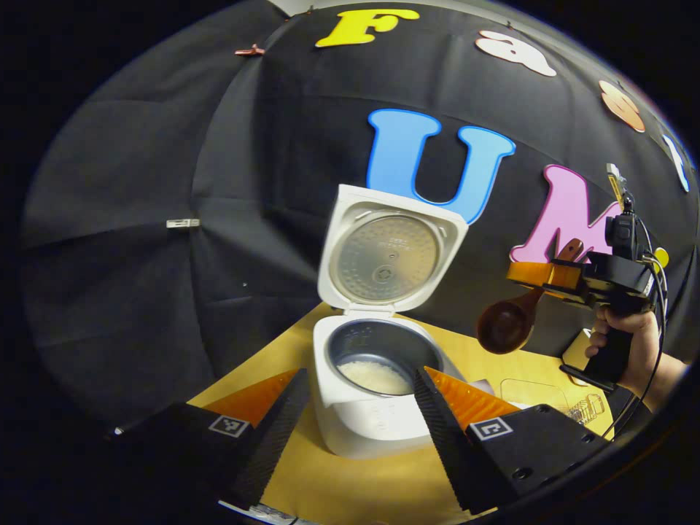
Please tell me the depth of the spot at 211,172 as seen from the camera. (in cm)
54.5 cm or so.

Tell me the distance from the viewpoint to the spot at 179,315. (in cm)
56.3 cm.

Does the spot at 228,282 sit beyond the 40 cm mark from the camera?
yes

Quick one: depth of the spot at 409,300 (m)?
It's 0.463 m away.

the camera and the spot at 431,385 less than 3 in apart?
no

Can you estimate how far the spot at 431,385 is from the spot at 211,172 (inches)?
That's roughly 28.8 in.

